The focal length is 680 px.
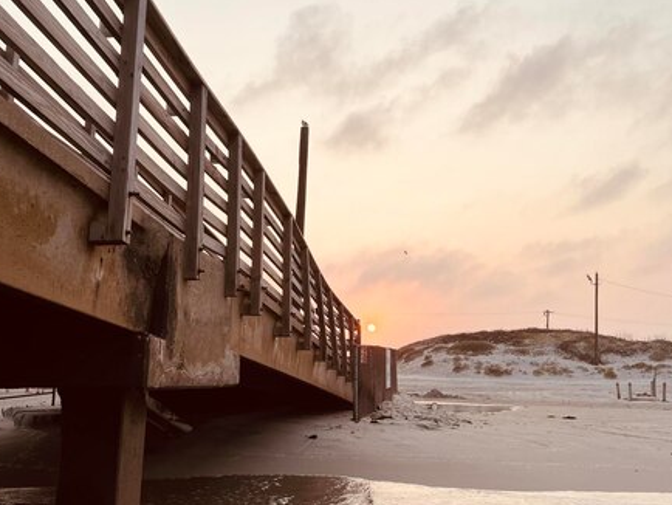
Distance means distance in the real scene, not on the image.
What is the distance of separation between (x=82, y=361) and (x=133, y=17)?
251 cm

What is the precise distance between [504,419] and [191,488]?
11161 mm

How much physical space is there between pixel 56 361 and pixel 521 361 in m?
59.3

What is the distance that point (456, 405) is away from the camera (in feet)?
77.5

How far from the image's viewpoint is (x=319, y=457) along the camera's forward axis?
10.6m

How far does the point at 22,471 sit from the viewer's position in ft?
30.1

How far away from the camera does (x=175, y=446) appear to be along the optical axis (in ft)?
37.2

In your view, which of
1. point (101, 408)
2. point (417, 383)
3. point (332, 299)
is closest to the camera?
point (101, 408)

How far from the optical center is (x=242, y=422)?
44.8ft

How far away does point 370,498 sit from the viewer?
7.57 meters

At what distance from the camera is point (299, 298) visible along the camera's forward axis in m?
10.7

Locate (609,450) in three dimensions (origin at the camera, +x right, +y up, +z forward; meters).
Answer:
(4.56, -3.31, 11.80)

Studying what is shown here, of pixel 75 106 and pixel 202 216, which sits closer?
pixel 75 106

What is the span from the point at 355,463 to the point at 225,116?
5735mm

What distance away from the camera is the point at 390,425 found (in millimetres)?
14090

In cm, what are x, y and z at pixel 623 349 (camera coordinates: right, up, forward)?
(2893, -981, 7132)

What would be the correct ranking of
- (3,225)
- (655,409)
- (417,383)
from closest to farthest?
1. (3,225)
2. (655,409)
3. (417,383)

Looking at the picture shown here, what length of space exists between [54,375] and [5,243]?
6.40 feet

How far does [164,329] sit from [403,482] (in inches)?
178

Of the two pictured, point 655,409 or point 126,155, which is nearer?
point 126,155

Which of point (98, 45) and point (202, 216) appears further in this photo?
point (202, 216)

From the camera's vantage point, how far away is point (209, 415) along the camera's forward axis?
13998 millimetres

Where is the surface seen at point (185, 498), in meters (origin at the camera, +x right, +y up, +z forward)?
(-1.73, -2.80, 7.68)
